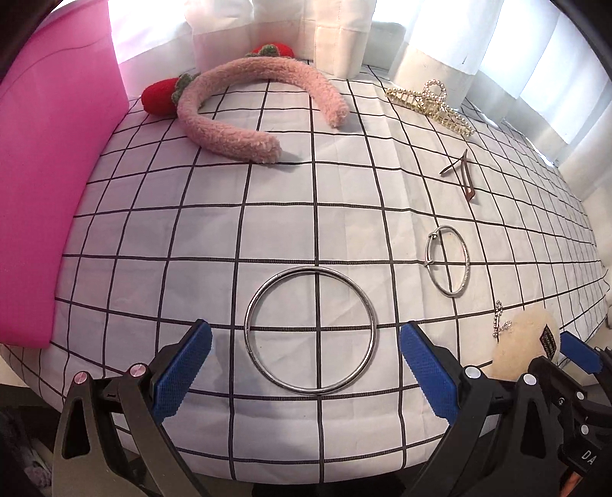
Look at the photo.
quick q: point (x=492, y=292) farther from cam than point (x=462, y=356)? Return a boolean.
true

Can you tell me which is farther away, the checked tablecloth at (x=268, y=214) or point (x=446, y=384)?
checked tablecloth at (x=268, y=214)

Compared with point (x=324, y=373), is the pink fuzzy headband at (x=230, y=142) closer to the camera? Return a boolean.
false

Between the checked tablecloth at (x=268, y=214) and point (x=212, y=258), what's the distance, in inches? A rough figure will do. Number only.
2

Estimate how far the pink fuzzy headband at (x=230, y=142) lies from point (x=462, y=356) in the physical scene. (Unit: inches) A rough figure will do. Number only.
9

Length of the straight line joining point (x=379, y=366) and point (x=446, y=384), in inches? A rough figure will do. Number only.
2

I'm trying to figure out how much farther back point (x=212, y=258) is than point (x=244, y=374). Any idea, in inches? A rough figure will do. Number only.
1

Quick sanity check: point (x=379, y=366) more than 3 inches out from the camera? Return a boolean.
true

